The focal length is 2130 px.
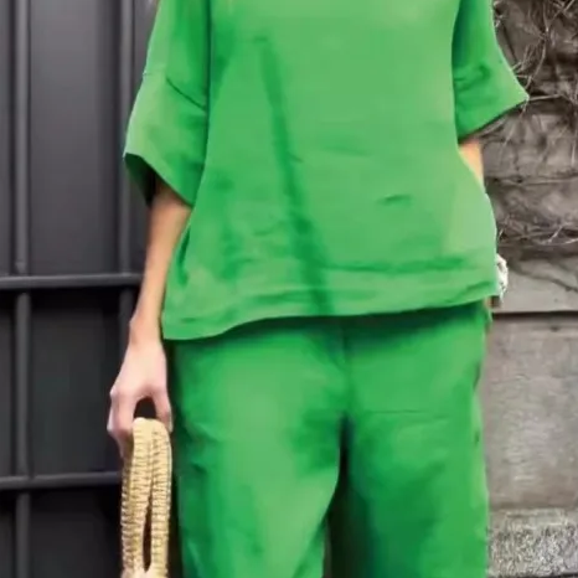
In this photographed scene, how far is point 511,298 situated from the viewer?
4.13 m

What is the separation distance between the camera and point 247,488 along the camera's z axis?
10.6 ft

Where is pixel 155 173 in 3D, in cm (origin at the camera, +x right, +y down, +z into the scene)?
(-21, -18, 335)

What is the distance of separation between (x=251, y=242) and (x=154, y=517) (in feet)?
1.47

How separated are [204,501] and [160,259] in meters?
0.39

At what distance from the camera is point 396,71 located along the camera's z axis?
3334mm

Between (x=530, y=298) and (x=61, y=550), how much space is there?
1037 mm

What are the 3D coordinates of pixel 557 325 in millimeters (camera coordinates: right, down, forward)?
(528, 72, 4186)

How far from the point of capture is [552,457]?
4.17 m

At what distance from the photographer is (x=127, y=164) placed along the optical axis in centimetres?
335

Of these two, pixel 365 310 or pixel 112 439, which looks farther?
pixel 112 439

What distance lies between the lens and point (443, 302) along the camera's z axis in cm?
331

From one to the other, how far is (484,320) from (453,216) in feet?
0.64

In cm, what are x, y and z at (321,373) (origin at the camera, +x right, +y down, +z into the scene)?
(5, 13, 331)

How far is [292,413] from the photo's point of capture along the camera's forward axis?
3280 millimetres

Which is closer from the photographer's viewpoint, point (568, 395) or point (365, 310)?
point (365, 310)

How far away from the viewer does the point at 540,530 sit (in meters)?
3.92

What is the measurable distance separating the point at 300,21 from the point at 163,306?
489 millimetres

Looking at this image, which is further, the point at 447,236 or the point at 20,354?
the point at 20,354

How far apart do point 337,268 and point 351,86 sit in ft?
0.94

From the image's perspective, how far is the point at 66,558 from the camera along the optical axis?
4133 millimetres
